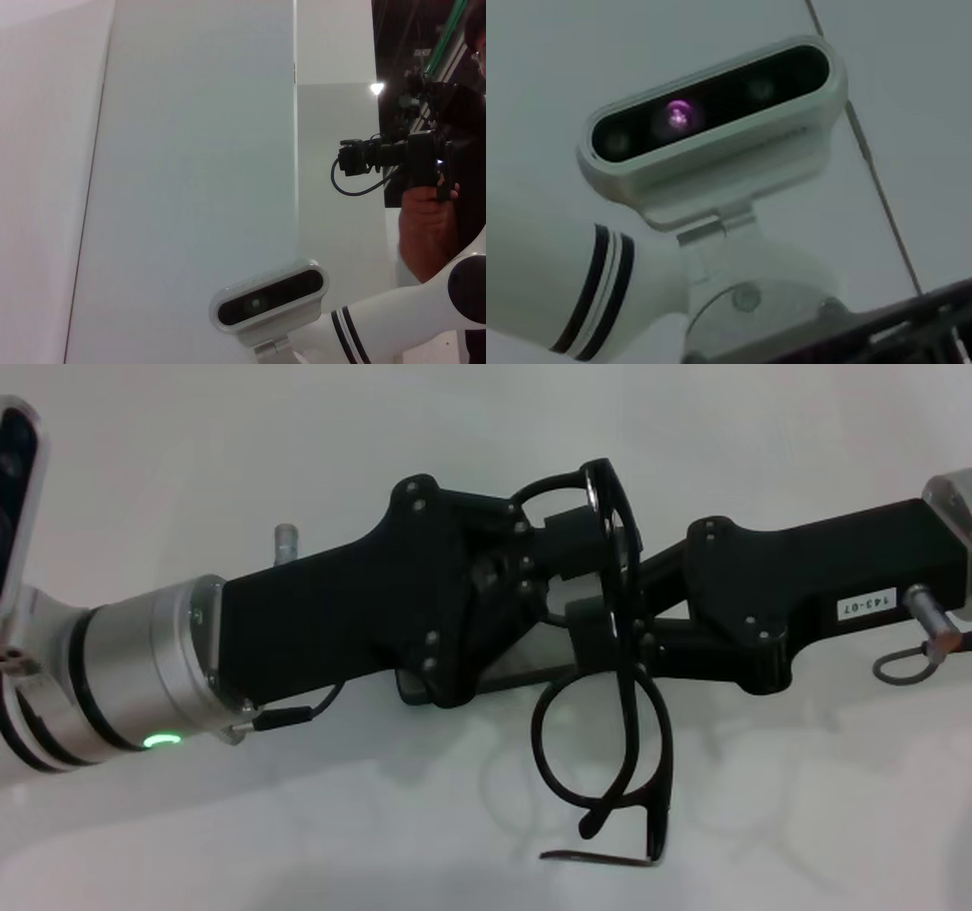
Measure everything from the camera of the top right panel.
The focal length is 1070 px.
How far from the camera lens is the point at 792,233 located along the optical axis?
75.1 centimetres

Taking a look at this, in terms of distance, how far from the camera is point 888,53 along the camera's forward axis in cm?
72.6

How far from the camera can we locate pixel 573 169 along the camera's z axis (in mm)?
730

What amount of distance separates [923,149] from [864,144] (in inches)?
1.59

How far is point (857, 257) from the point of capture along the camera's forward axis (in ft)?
2.499

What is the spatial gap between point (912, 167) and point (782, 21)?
0.448 ft

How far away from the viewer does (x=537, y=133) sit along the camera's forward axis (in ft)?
2.372

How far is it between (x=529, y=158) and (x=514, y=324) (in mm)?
267

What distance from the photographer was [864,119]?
0.736 meters

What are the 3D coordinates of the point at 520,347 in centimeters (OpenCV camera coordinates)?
(-14.9, 11.8, 76.2)

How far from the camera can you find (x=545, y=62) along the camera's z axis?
711mm

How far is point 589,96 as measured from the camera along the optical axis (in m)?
0.718

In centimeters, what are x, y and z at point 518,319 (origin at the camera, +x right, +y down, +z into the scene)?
(-9.3, 6.1, 47.2)

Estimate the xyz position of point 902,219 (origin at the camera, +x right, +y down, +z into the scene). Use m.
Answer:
(0.120, 0.026, 0.757)

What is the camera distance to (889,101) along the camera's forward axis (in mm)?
735
